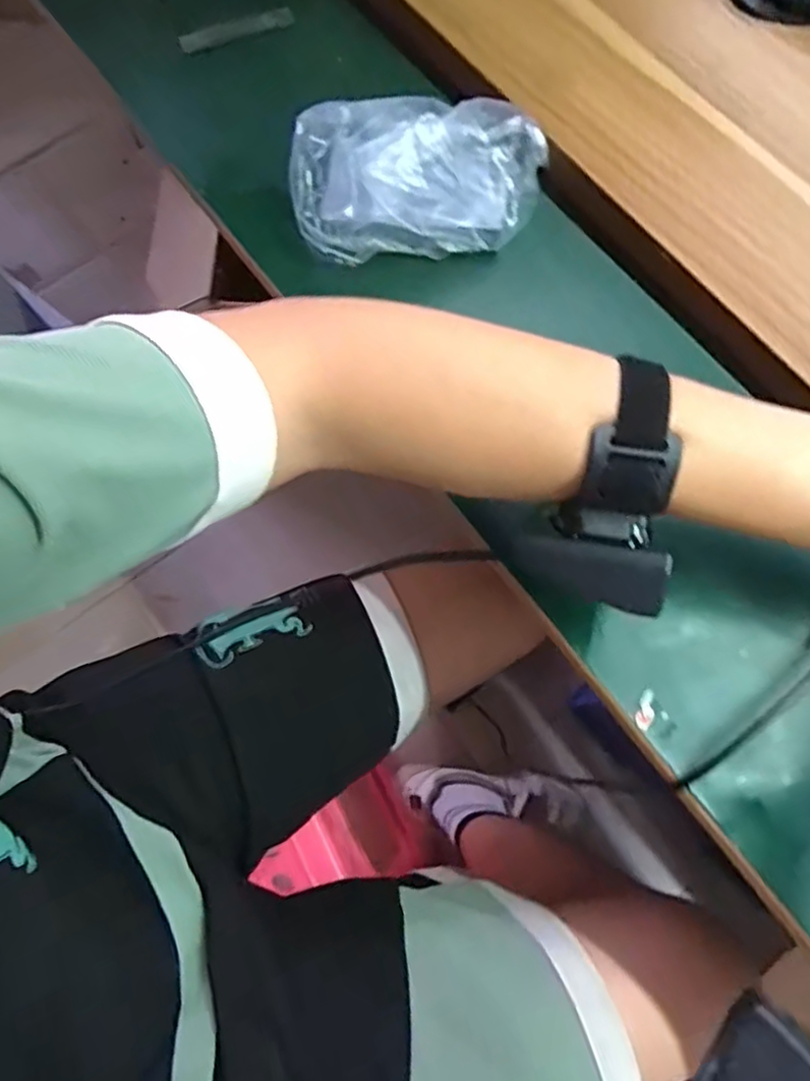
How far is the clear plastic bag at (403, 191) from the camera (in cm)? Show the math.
Edges: (288, 183), (548, 162)
Physical size ≈ 15.0 cm
Size in pixels = √((548 - 288)² + (183 - 162)²) = 261 px
Focal length ≈ 680 px
Distance = focal length · physical size / size in pixels = 680 · 15.0 / 261 = 39.1 cm
